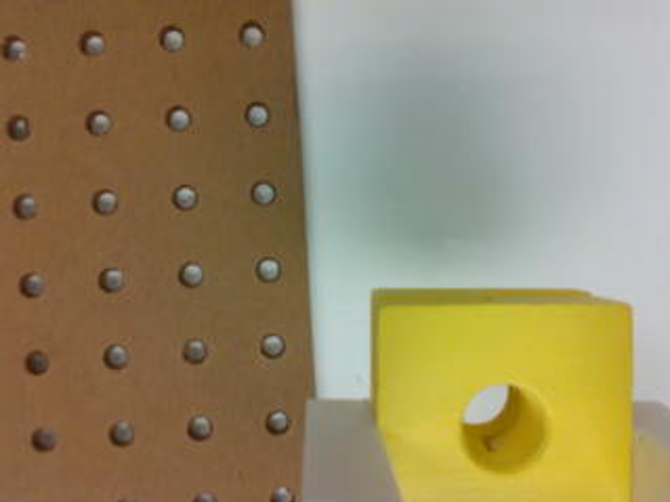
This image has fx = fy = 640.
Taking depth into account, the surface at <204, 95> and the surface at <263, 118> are 0.020 m apart.
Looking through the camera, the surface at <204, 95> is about 0.207 m away.
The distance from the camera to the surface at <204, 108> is 0.207 m.
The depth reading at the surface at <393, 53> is 0.210 m.
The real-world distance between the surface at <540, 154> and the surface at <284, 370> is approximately 0.110 m.
